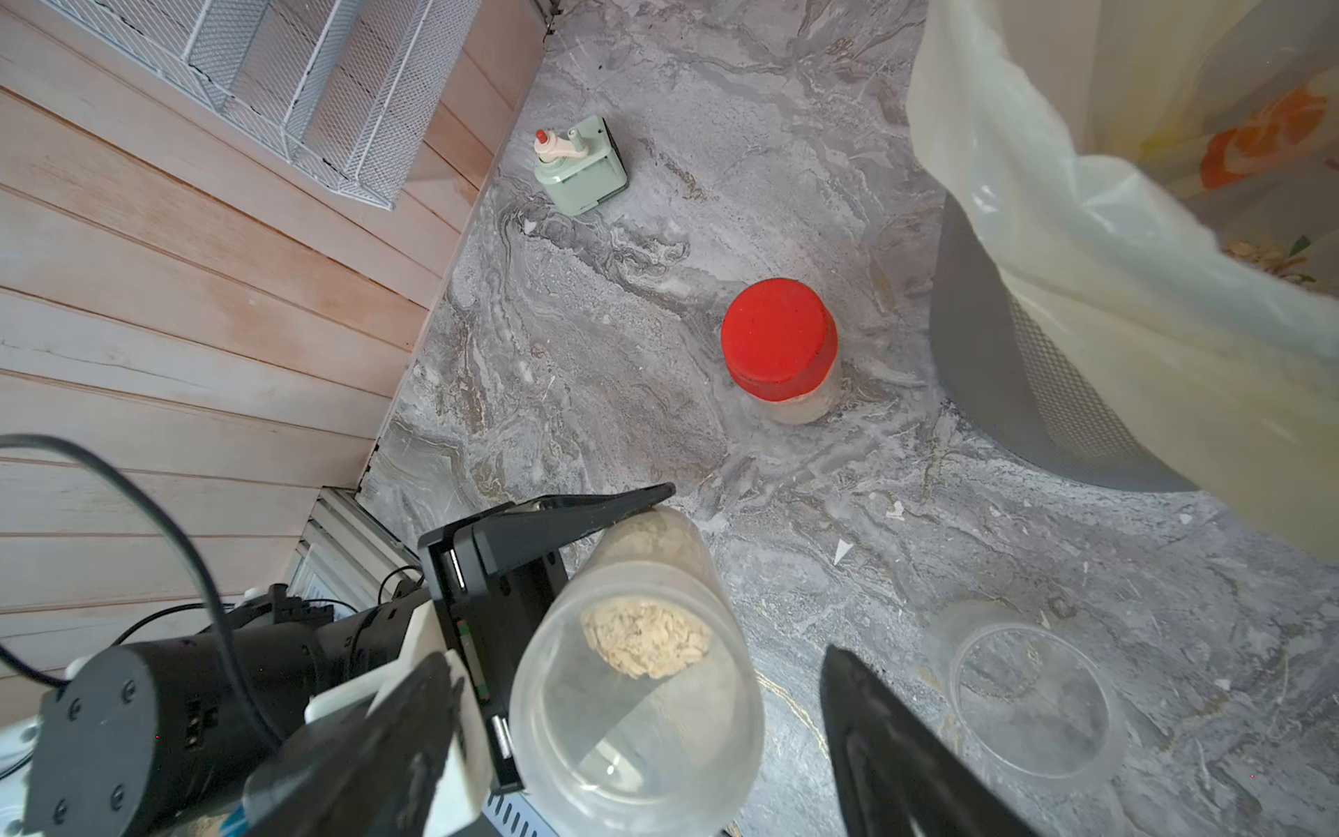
**Determine whether the red lid at <778, 333> is narrower than 9.3 cm. Answer yes or no.**
yes

